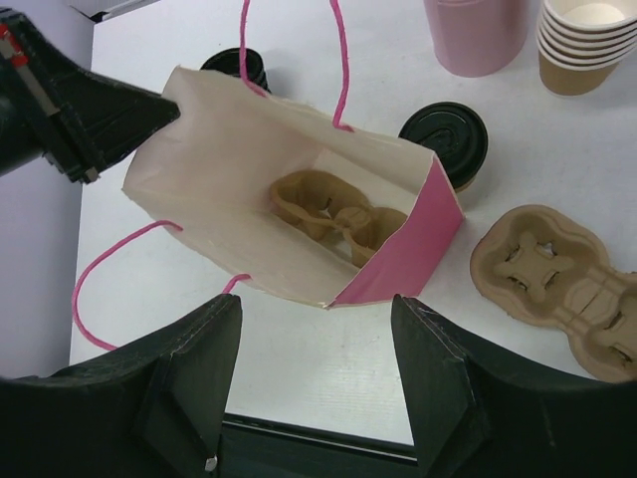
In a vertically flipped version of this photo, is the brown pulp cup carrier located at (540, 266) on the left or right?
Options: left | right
right

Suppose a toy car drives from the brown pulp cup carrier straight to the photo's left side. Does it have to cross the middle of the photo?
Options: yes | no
yes

